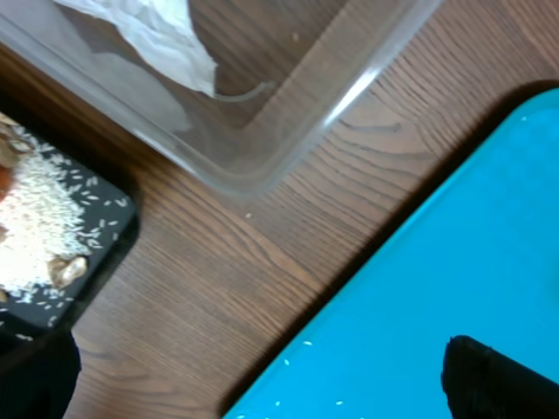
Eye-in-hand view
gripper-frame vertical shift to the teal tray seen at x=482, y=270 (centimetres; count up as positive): -9.9
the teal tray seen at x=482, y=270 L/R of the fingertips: right
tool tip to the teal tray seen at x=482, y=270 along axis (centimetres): 17.8
